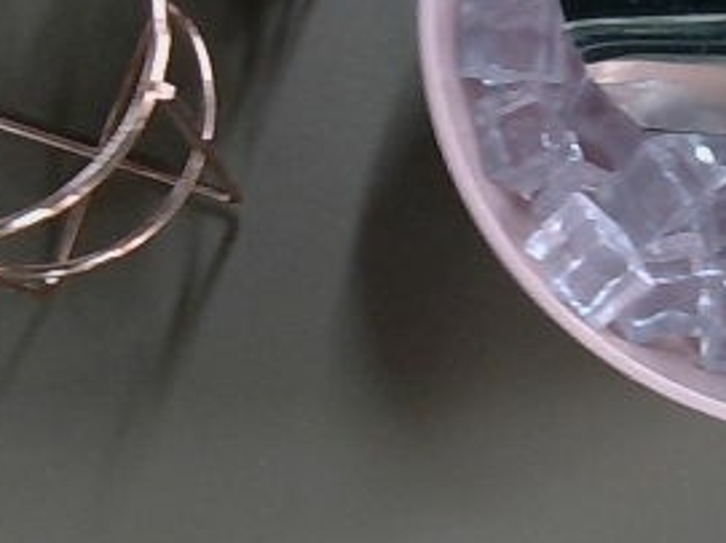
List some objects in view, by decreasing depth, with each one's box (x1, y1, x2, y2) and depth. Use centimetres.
1. clear ice cube: [474, 86, 579, 198]; 31.9 cm
2. clear ice cube: [611, 259, 705, 345]; 31.4 cm
3. clear ice cube: [525, 193, 646, 326]; 30.9 cm

